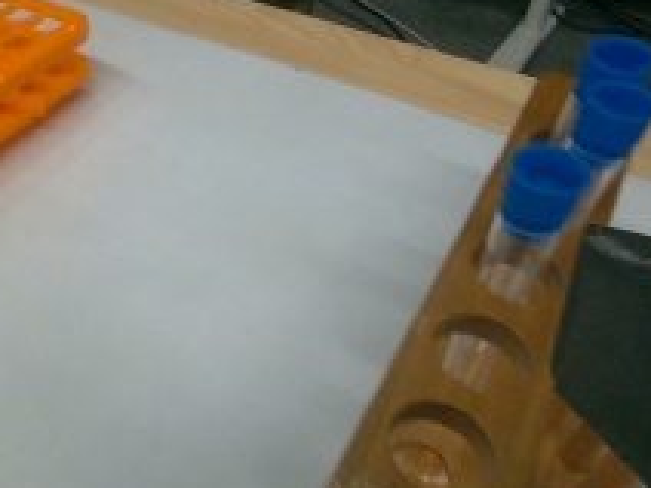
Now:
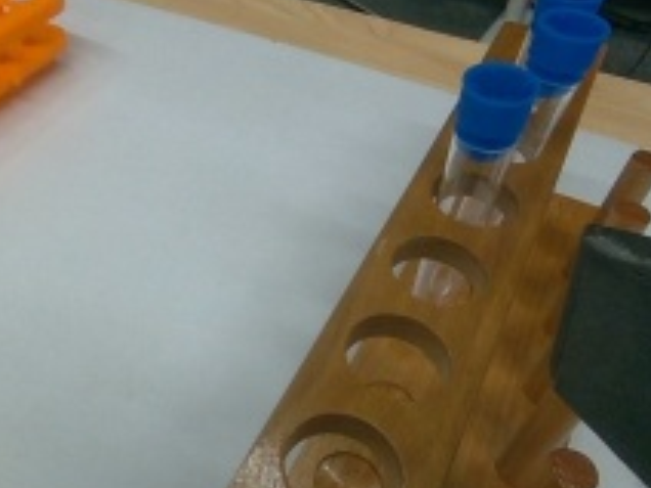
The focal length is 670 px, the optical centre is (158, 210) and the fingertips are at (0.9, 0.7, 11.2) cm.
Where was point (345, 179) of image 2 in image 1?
[377, 221]
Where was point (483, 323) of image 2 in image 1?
[529, 413]
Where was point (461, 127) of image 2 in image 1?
[506, 208]
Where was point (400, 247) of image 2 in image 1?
[441, 323]
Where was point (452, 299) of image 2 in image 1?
[494, 388]
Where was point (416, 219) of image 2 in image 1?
[456, 294]
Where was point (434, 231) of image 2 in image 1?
[475, 308]
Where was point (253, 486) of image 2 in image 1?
out of view
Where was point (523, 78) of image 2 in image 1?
[572, 163]
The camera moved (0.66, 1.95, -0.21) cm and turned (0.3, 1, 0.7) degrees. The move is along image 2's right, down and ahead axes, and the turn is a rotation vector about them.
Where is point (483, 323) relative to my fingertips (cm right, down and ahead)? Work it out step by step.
In image 1: (529, 413)
Lens distortion: small
Without the rotation = (529, 413) rotated by (-0.3, -1, -0.7) degrees = (517, 410)
Shift in y = 410 - 323 = 87 px
Pixels from centre = 410 - 210 = 200 px
Depth = (focal length * move down - pixels from centre * move ahead) / shift = (670 * 1.95 - 200 * (-0.21)) / 87 = (1306.5 - (-42)) / 87 = 1348.5 / 87 = 15.5 cm
Right of the camera = (x - centre x) * depth / focal length = (483 - 158) * 15.5 / 670 = 7.5 cm
Down from the camera = (y - centre y) * depth / focal length = (323 - 210) * 15.5 / 670 = 2.6 cm
From the fingertips = (right, down, depth) - fingertips = (7.5, 2.6, 15.5) - (0.9, 0.7, 11.2) = (6.6, 1.9, 4.3) cm
Between the fingers? no
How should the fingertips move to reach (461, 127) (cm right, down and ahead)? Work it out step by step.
In image 1: (506, 208)
Lens distortion: small
Without the rotation = (506, 208) rotated by (-0.3, -1, -0.7) degrees = (491, 207)
Shift in y = 207 - 127 = 80 px
Pixels from centre = 207 - 210 = -3 px
Depth = (focal length * move down - pixels from centre * move ahead) / shift = (670 * 1.95 - (-3) * (-0.21)) / 80 = (1306.5 - 0.63) / 80 = 1305.87 / 80 = 16.3 cm
Right of the camera = (x - centre x) * depth / focal length = (461 - 158) * 16.3 / 670 = 7.4 cm
Down from the camera = (y - centre y) * depth / focal length = (127 - 210) * 16.3 / 670 = -2.0 cm
From the fingertips = (right, down, depth) - fingertips = (7.4, -2.0, 16.3) - (0.9, 0.7, 11.2) = (6.5, -2.7, 5.1) cm
Between the fingers? no
